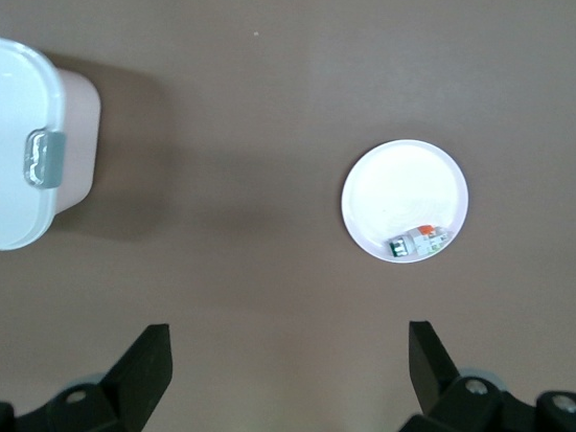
Q1. Looking at the picture, what's the actual width of the plate at (406, 185)?
A1. 185 millimetres.

Q2. distance from camera to the plate at (406, 185)?
A2. 603 millimetres.

